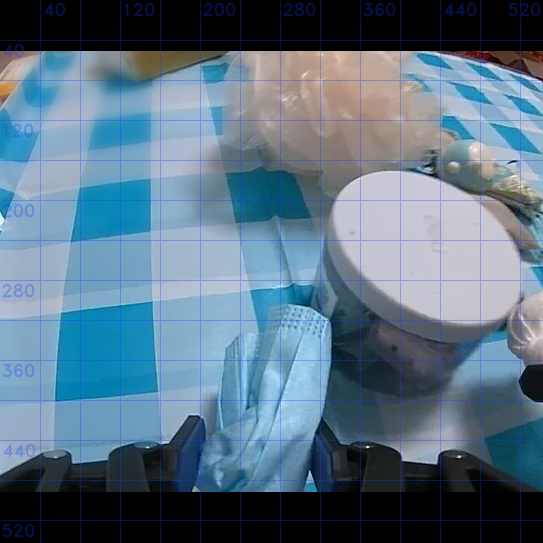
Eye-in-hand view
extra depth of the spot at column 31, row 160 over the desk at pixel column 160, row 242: 55 mm.
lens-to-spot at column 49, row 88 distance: 413 mm.
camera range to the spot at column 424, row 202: 201 mm.
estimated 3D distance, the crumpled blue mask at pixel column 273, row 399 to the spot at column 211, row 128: 286 mm.
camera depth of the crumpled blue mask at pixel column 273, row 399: 131 mm.
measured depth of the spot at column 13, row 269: 236 mm.
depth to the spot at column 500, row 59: 2562 mm.
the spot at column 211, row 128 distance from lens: 356 mm.
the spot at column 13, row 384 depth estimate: 187 mm.
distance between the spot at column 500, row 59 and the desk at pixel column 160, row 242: 3363 mm.
